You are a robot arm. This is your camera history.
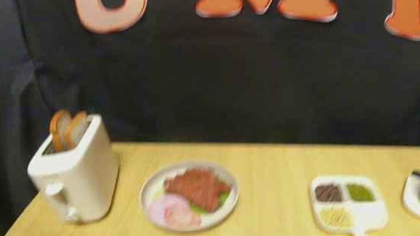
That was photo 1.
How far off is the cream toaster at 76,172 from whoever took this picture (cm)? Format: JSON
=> {"answer_cm": 36.6}
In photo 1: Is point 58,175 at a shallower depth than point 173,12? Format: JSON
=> {"answer": true}
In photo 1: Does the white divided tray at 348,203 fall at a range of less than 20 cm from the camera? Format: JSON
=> {"answer": false}
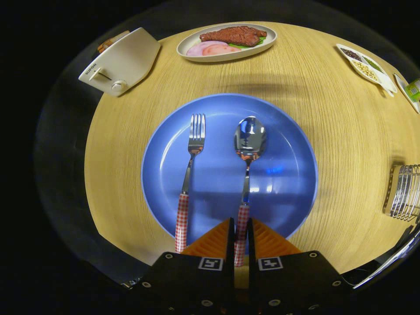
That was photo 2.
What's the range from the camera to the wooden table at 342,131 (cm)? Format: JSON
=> {"answer_cm": 12.2}
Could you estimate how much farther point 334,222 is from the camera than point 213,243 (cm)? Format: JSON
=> {"answer_cm": 2.0}
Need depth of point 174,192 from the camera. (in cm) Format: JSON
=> {"answer_cm": 18.0}
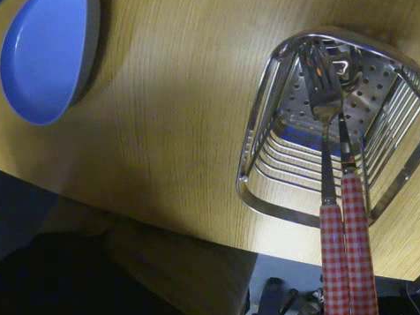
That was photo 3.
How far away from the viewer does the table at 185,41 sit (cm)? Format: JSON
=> {"answer_cm": 21.0}
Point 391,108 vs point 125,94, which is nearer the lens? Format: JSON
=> {"answer": "point 391,108"}
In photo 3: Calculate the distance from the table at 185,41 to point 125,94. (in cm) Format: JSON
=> {"answer_cm": 8.3}
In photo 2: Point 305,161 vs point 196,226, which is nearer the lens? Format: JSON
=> {"answer": "point 305,161"}
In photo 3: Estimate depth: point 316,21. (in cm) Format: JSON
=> {"answer_cm": 16.4}
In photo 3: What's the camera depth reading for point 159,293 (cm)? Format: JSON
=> {"answer_cm": 30.4}
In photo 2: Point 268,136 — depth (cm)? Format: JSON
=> {"answer_cm": 14.7}
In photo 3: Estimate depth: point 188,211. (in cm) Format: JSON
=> {"answer_cm": 32.5}
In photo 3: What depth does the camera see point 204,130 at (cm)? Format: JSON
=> {"answer_cm": 25.0}
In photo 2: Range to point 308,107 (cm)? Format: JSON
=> {"answer_cm": 14.2}
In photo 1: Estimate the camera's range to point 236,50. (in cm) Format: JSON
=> {"answer_cm": 62.8}
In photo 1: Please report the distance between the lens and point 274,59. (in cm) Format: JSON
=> {"answer_cm": 61.9}
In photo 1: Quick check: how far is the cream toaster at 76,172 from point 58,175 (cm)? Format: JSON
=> {"answer_cm": 3.4}
